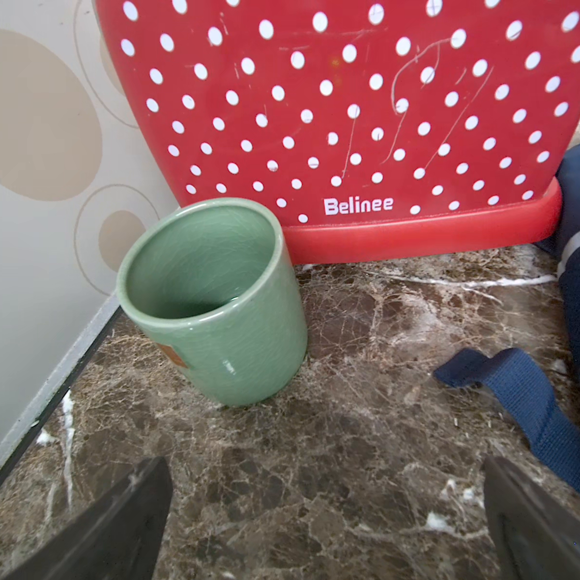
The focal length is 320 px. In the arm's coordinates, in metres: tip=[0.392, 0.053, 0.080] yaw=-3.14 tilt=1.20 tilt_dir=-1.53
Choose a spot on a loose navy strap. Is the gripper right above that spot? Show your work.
Loose navy strap: pixel (530, 397)
Spot straight below the gripper: (341, 517)
Error right in the picture ~ 0.095 m
Error up in the picture ~ 0.043 m
Picture right, in the arm's axes = (cos(yaw), sin(yaw)) = (cos(-3.14), sin(-3.14)) = (-1.000, -0.002)
Picture up, in the arm's axes = (-sin(yaw), cos(yaw)) = (0.002, -1.000)
Move = error right * picture right + error up * picture up = 0.095 * (-1.000, -0.002) + 0.043 * (0.002, -1.000) = (-0.095, -0.043) m
New position = tip + move = (0.392, 0.053) + (-0.095, -0.043) = (0.297, 0.010) m
Length of the move = sqrt((-0.095)**2 + (-0.043)**2) = 0.104 m
Lined up (within 0.02 m)? 0.104 >= 0.02, so no
